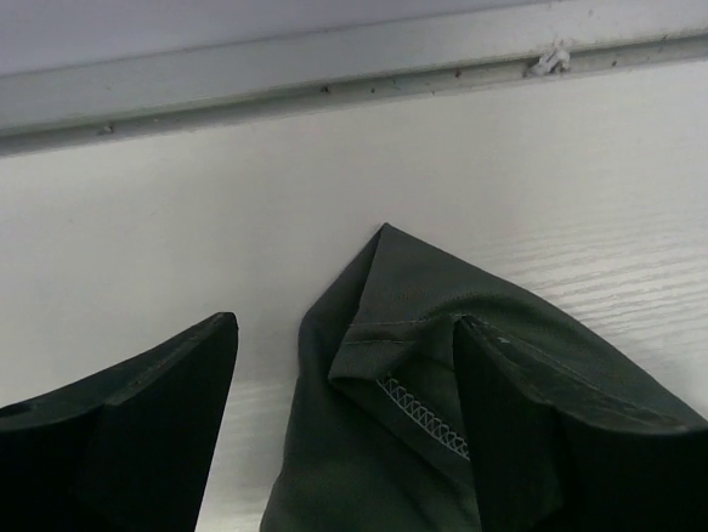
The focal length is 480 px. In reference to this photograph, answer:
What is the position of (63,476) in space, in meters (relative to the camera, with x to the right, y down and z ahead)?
(-0.039, 0.028, 0.064)

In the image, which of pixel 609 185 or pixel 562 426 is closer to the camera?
pixel 562 426

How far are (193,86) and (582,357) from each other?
16.6 cm

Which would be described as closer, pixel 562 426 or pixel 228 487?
pixel 562 426

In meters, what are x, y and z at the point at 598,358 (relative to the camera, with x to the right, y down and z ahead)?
(0.081, 0.031, 0.155)

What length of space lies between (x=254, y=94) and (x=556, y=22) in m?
0.113

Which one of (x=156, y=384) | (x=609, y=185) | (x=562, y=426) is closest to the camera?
(x=562, y=426)

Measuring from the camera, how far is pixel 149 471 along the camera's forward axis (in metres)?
0.089

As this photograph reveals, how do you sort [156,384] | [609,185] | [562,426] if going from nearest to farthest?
[562,426] < [156,384] < [609,185]

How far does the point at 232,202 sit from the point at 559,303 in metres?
0.120

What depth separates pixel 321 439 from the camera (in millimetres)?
157

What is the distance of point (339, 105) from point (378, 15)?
35 mm

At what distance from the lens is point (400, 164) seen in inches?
6.60

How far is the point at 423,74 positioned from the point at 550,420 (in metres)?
0.141

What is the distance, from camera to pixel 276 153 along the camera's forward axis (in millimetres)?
169

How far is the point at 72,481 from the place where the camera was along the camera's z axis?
6.5 cm

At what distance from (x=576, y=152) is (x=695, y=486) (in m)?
0.143

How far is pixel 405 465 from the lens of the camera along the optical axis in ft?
0.509

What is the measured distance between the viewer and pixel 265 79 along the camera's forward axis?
17.4 cm

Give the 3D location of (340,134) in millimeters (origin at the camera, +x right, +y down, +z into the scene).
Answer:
(-5, -47, 169)

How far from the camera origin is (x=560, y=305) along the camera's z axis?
164mm

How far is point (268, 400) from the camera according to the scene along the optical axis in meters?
0.166
